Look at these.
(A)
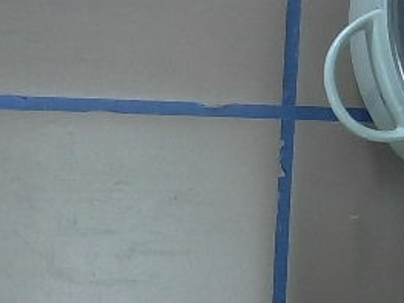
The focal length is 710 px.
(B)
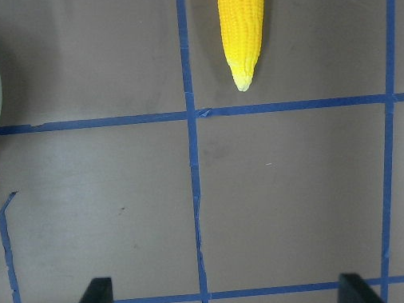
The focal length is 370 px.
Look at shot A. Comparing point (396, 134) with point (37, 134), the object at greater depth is point (37, 134).
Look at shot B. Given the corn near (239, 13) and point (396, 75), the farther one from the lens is point (396, 75).
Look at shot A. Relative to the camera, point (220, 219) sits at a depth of 50 cm.
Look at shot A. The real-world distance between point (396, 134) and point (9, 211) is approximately 28 cm.
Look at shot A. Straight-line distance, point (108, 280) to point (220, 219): 9 cm.
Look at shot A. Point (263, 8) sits 50 cm from the camera.
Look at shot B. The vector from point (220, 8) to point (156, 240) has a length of 29 cm.
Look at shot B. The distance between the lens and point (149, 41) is 42 cm.
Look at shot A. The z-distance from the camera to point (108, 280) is 51 cm.
